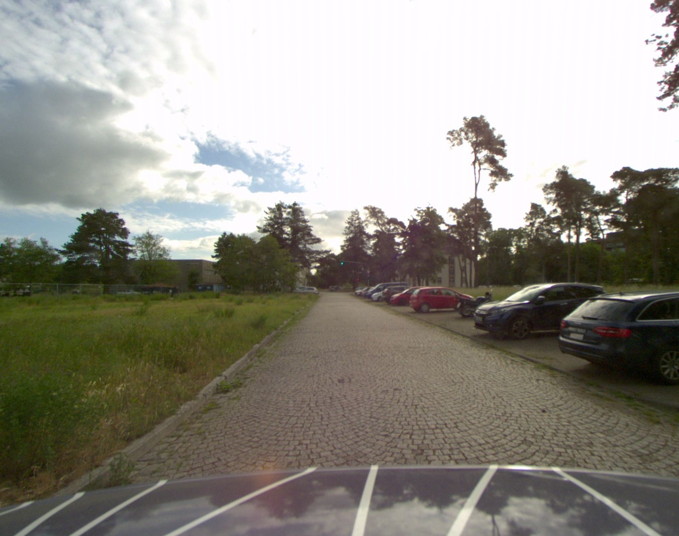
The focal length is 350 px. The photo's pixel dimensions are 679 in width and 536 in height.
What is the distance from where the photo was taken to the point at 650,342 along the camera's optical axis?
4.85 metres

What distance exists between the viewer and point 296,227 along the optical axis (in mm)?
78600

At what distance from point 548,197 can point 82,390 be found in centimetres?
6401

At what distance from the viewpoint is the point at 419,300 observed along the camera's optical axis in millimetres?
19809

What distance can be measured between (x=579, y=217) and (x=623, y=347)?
57.8 meters

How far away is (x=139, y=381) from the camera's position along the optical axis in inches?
212

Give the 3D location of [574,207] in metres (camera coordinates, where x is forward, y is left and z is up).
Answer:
(52.56, -37.10, 9.58)

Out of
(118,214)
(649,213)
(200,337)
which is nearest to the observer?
(200,337)

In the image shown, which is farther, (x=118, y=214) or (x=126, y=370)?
(x=118, y=214)

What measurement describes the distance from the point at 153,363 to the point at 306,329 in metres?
7.74

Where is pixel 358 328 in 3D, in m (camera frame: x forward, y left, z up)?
(13.39, -0.79, -2.36)

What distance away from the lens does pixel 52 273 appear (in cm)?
8406

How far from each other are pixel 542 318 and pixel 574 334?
401 cm

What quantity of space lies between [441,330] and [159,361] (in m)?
9.46

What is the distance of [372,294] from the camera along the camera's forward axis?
3884 cm

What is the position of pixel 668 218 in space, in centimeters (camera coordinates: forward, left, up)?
(5031, -5123, 779)

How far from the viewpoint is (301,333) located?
13003mm

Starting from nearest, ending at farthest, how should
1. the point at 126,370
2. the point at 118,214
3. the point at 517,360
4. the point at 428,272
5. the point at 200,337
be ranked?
the point at 126,370, the point at 517,360, the point at 200,337, the point at 428,272, the point at 118,214

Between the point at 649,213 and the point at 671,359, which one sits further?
the point at 649,213

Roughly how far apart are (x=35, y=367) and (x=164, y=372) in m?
1.98

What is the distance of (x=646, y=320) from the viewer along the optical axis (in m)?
4.94

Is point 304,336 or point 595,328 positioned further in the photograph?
point 304,336

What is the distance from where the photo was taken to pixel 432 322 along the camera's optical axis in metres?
15.1
